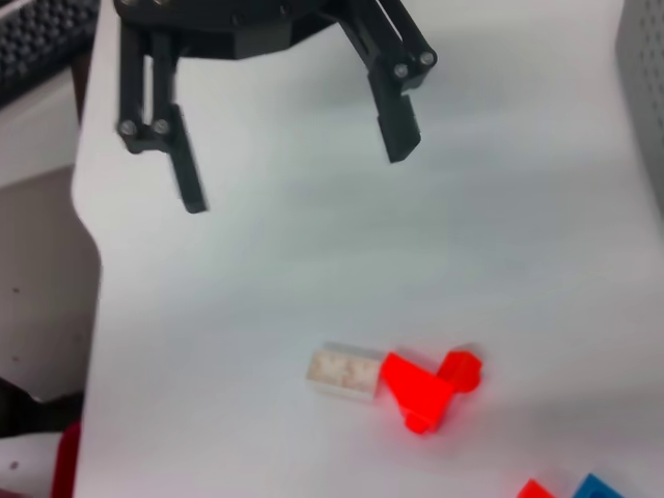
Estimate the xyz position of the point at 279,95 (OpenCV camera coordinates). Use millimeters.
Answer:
(-35, -92, 370)

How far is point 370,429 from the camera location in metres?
0.27

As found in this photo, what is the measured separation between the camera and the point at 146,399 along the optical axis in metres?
0.29

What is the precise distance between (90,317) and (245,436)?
676mm

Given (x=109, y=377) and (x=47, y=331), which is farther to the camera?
(x=47, y=331)

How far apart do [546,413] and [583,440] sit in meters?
0.02

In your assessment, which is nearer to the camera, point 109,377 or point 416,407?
point 416,407

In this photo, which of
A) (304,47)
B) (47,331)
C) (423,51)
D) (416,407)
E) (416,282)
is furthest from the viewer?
(47,331)

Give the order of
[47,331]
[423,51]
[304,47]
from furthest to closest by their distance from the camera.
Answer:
[47,331], [304,47], [423,51]

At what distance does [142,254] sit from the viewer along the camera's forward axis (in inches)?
12.95

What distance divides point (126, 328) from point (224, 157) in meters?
0.11

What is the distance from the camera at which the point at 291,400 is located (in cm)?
27.7

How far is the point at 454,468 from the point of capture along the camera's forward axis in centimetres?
25.3

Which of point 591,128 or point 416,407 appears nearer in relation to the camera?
point 416,407

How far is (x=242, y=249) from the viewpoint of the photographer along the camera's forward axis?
0.32 metres

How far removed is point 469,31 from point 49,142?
0.48m

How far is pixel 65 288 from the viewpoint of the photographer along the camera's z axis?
2.661ft

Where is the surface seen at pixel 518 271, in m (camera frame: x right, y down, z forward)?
(0.083, 0.009, 0.291)

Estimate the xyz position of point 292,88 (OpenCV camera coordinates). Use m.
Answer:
(-0.027, -0.097, 0.371)

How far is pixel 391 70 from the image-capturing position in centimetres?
21.3

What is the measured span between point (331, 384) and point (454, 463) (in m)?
0.06

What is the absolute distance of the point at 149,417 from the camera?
0.929ft

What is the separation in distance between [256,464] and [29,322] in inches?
27.46
